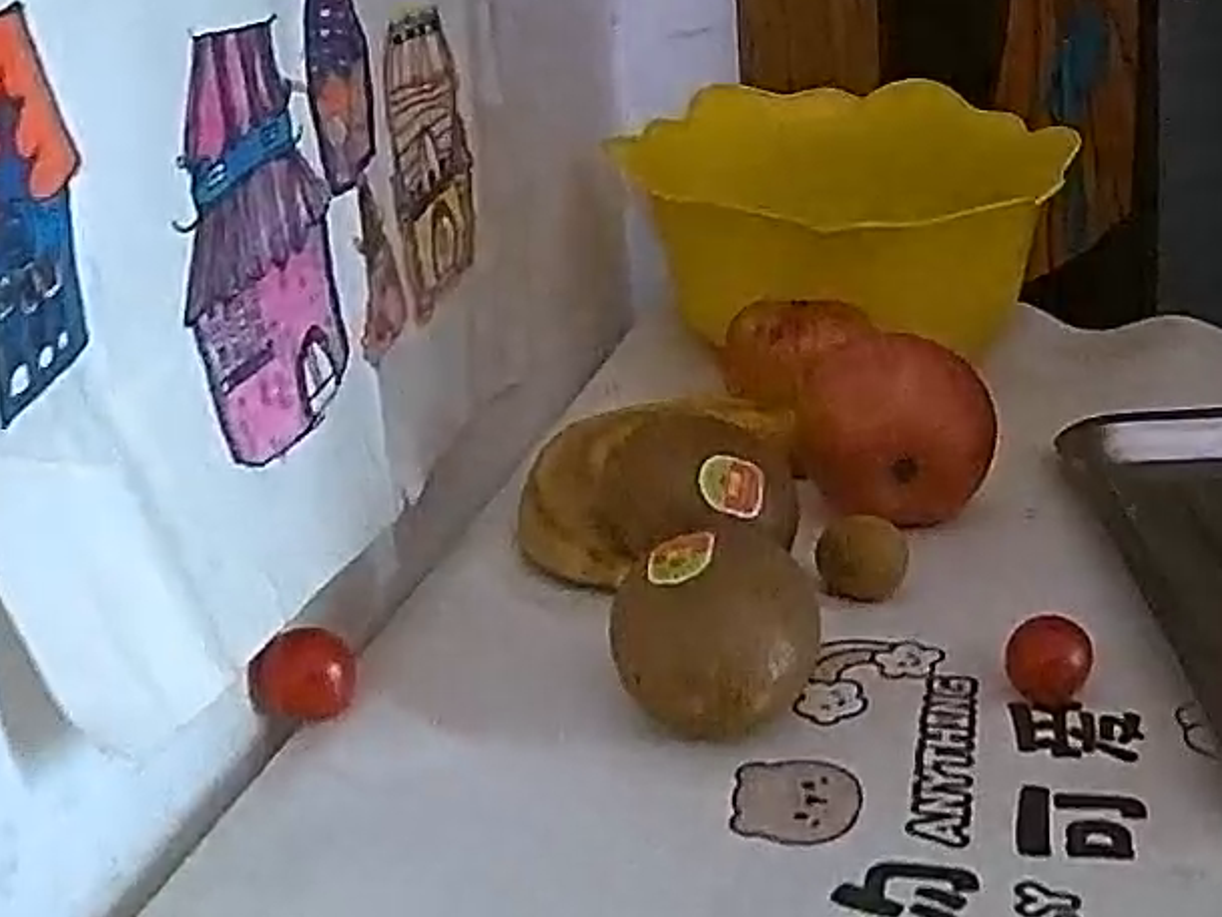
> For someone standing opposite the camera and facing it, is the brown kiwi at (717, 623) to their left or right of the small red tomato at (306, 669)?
left
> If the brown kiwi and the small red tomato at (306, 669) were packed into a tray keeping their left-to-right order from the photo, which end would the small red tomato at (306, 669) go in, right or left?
left
